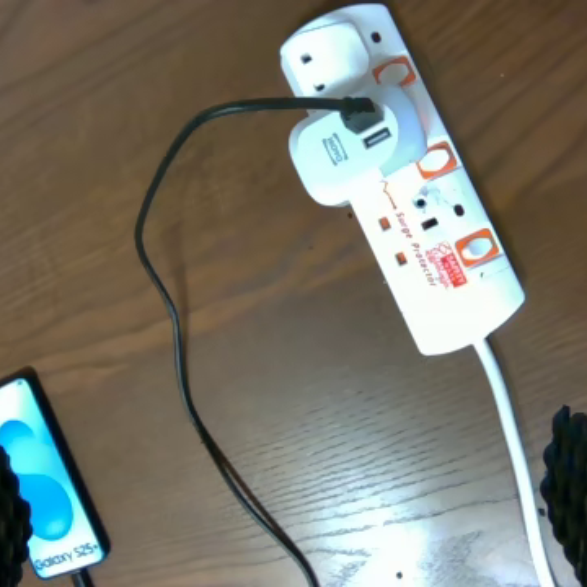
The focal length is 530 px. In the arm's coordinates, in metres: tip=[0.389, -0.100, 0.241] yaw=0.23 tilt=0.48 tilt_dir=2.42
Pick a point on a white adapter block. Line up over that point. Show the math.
White adapter block: pixel (398, 180)
Where the gripper would land: (383, 332)
Gap right in the picture ≈ 0.010 m
Gap up in the picture ≈ 0.090 m
Picture right, in the arm's axes = (cos(yaw), sin(yaw)) = (cos(0.23), sin(0.23)) = (0.974, 0.228)
Picture up, in the arm's axes = (-sin(yaw), cos(yaw)) = (-0.228, 0.974)
Move = gap right · picture right + gap up · picture up = 0.010 · (0.974, 0.228) + 0.090 · (-0.228, 0.974) = (-0.011, 0.090) m
Goal = tip + move = (0.389, -0.100) + (-0.011, 0.090) = (0.378, -0.010) m
Length of the move = √((-0.011)² + 0.090²) = 0.091 m
Lined up before the move (within 0.02 m)? 0.091 ≥ 0.02, so no
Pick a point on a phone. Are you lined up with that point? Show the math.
Phone: pixel (7, 410)
Where the gripper would land: (383, 332)
Gap right in the picture ≈ -0.292 m
Gap up in the picture ≈ -0.073 m
Picture right, in the arm's axes = (cos(yaw), sin(yaw)) = (cos(0.23), sin(0.23)) = (0.974, 0.228)
Picture up, in the arm's axes = (-sin(yaw), cos(yaw)) = (-0.228, 0.974)
Move = gap right · picture right + gap up · picture up = -0.292 · (0.974, 0.228) + (-0.073) · (-0.228, 0.974) = (-0.268, -0.138) m
Goal = tip + move = (0.389, -0.100) + (-0.268, -0.138) = (0.121, -0.238) m
Length of the move = √((-0.268)² + (-0.138)²) = 0.301 m
Lined up (within 0.02 m)? 0.301 ≥ 0.02, so no
